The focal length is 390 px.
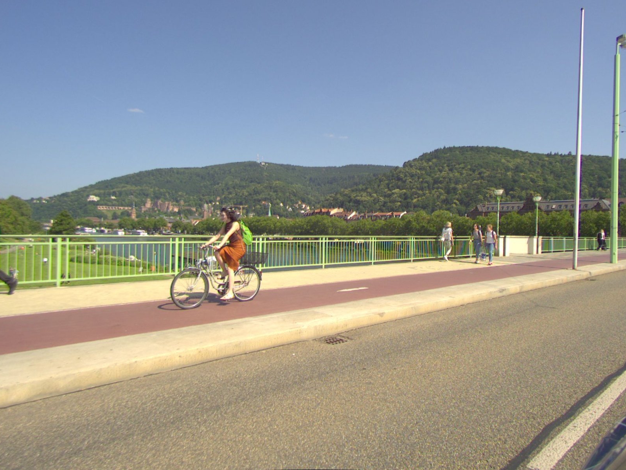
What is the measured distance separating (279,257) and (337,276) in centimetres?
191

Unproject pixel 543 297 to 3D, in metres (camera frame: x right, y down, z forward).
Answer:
(5.62, 1.45, 9.42)

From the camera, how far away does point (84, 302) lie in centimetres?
673

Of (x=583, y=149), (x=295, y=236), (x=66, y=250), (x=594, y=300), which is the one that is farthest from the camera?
(x=583, y=149)

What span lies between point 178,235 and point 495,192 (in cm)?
1755

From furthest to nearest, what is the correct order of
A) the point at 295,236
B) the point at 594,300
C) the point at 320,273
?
the point at 295,236, the point at 320,273, the point at 594,300

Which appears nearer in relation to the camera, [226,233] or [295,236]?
[226,233]

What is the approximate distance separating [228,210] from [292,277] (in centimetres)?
398

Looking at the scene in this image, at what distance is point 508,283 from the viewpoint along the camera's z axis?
33.5 ft

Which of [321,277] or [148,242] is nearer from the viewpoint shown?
[148,242]

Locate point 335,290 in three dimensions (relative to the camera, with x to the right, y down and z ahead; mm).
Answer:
(495, 1157, 8493)

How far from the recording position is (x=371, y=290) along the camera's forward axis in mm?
8662

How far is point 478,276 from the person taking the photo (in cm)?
1168

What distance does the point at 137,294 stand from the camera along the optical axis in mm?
7486

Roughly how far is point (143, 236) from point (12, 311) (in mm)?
3458

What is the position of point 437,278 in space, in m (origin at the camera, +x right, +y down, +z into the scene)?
(3.50, 1.17, 10.90)

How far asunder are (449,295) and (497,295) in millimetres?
1796

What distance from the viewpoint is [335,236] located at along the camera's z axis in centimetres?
1307

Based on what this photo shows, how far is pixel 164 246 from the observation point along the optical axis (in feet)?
31.0

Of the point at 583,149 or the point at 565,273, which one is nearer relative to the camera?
the point at 565,273

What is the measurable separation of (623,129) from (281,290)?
20016 millimetres

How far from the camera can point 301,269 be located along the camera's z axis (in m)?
12.3

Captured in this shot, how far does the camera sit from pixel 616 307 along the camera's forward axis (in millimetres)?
8041
